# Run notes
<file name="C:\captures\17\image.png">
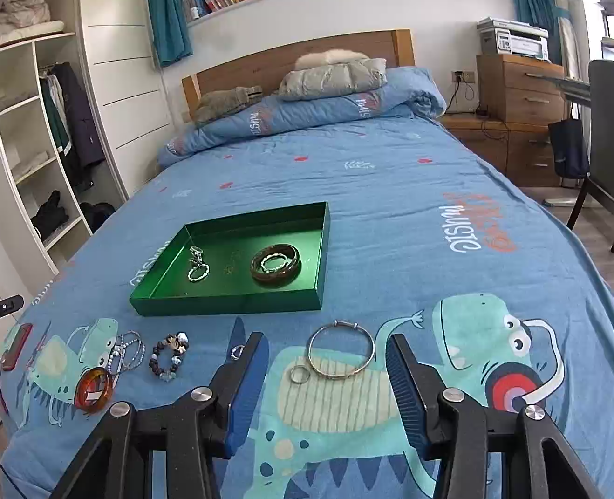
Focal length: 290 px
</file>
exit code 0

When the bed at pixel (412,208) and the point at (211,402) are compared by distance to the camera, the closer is the point at (211,402).
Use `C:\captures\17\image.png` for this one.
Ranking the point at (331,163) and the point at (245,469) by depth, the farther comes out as the point at (331,163).
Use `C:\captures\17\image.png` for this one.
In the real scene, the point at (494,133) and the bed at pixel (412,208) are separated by 1300 mm, point to point.
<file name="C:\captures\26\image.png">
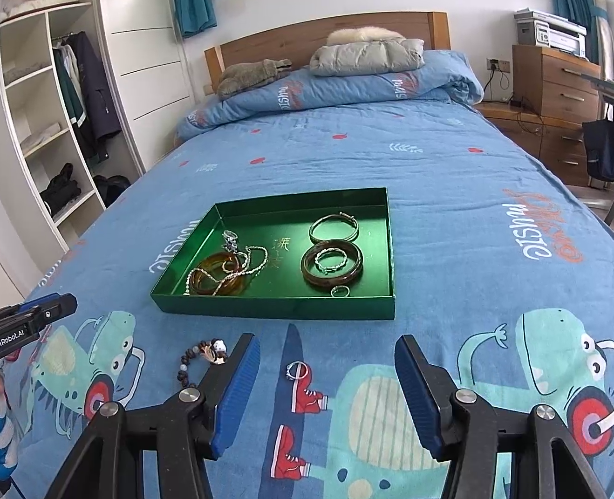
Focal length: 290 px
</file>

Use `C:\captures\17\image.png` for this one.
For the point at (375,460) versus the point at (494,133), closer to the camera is the point at (375,460).
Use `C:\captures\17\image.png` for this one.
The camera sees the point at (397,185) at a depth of 583 mm.
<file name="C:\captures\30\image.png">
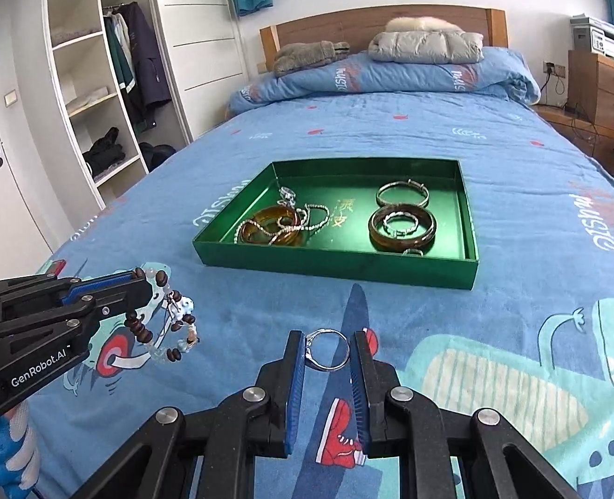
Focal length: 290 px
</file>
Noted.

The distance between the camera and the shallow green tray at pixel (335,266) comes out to 259 mm.
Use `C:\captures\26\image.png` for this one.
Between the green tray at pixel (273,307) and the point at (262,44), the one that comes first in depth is the green tray at pixel (273,307).
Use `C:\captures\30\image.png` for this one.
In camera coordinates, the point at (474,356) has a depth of 175 mm.
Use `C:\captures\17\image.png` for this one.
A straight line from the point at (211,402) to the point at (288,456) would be 188 mm long.
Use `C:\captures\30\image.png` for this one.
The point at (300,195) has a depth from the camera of 412 mm.
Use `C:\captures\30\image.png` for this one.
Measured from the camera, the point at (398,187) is 377 mm away.
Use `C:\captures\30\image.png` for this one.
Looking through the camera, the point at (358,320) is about 225 mm away.
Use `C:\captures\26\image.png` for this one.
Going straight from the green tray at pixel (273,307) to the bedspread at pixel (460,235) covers 260 mm.
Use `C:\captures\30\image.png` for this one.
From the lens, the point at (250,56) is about 1745 mm away.
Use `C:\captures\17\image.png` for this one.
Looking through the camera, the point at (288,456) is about 202 mm away.
